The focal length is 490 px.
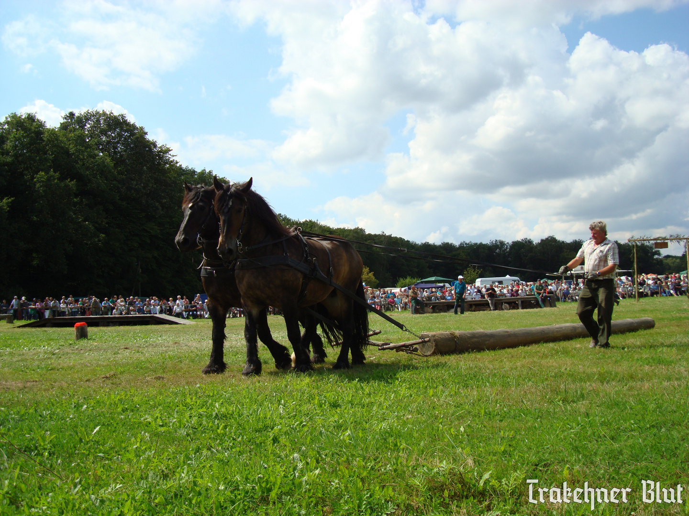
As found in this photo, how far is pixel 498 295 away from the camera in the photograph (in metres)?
36.7

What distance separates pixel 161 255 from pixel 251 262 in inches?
1831

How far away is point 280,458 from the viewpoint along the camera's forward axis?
294 centimetres

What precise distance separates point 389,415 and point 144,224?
4810 cm

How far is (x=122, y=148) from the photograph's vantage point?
47.7 m

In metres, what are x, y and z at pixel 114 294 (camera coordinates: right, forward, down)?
(-21.19, 45.34, 3.37)

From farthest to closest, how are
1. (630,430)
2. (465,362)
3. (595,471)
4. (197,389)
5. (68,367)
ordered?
1. (68,367)
2. (465,362)
3. (197,389)
4. (630,430)
5. (595,471)

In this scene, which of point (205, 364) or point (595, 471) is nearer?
point (595, 471)

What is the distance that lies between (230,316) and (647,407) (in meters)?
31.9

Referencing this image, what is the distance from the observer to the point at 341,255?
7785 mm

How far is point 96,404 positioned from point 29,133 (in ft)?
144

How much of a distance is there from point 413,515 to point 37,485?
200 centimetres

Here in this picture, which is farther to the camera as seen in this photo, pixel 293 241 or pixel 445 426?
pixel 293 241

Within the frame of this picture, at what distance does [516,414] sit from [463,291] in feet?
77.1

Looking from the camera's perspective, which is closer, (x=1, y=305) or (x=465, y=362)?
(x=465, y=362)

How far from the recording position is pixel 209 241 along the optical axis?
6.91m

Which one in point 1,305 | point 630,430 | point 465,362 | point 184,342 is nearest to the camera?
point 630,430

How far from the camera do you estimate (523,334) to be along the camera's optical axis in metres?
9.04

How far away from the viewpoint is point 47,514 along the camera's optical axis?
2283 millimetres

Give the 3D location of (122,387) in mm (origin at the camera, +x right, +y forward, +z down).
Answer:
(-2642, 5848, 1539)

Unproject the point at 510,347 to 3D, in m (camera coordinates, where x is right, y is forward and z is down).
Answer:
(2.96, 8.75, 1.60)

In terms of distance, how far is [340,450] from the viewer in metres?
3.04

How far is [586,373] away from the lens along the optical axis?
540cm
